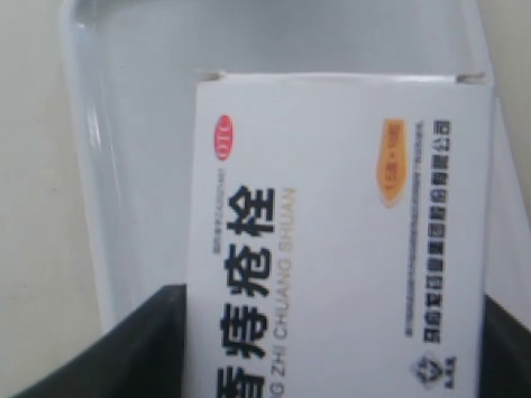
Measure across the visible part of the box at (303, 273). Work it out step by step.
Real span ≈ 5.7 cm
Edge pixels: (189, 268), (481, 283)
Span in the image = √((481 − 189)² + (283 − 268)²) = 292 px
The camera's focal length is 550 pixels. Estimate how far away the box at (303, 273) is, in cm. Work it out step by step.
Depth = focal length × real span ÷ span in the image = 550 × 5.7 ÷ 292 = 10.7 cm
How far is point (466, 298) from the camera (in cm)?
10.1
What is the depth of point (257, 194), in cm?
11.0
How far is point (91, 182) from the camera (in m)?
0.266
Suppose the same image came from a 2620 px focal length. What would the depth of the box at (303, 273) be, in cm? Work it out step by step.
Depth = focal length × real span ÷ span in the image = 2620 × 5.7 ÷ 292 = 51.1 cm
